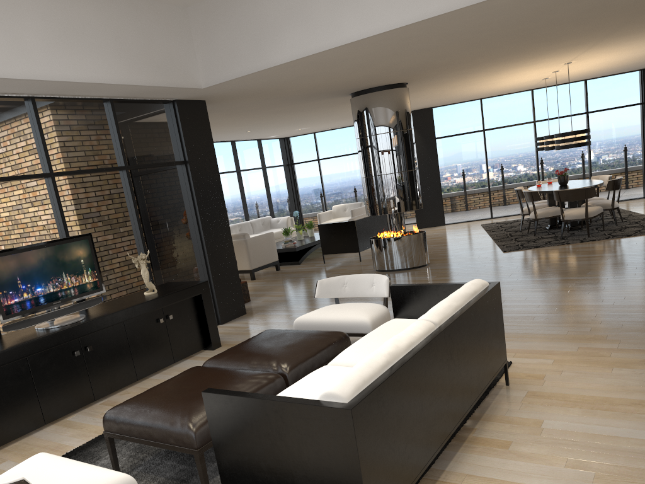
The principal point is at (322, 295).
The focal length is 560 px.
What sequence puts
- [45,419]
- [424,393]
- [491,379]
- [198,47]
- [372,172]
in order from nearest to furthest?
1. [424,393]
2. [491,379]
3. [45,419]
4. [198,47]
5. [372,172]

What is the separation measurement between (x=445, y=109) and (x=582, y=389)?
34.1 ft

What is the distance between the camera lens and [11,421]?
14.0ft

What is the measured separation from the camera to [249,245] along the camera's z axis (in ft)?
32.4

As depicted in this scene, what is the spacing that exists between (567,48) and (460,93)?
11.6 ft

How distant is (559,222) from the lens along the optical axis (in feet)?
34.4

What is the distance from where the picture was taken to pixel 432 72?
7.57 metres

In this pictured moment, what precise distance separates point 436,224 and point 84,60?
9.74 m

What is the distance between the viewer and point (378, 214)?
8.53 metres

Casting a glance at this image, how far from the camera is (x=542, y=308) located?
5.54 m

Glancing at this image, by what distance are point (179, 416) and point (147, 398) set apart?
0.41 m

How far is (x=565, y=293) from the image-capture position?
5.92 m

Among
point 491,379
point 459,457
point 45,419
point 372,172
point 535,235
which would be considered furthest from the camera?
point 535,235

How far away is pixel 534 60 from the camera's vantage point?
8.00m

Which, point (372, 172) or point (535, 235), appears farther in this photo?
point (535, 235)

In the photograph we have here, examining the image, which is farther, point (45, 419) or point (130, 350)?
point (130, 350)

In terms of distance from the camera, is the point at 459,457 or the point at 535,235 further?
the point at 535,235

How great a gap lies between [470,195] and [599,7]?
26.1ft

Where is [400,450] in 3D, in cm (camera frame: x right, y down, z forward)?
(34, 69, 247)

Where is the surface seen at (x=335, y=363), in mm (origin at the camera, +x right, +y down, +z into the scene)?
(80, 419, 3425)

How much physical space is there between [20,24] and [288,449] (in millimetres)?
4140

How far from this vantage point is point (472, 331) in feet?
10.7

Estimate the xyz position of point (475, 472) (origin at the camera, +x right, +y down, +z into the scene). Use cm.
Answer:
(80, 93, 291)
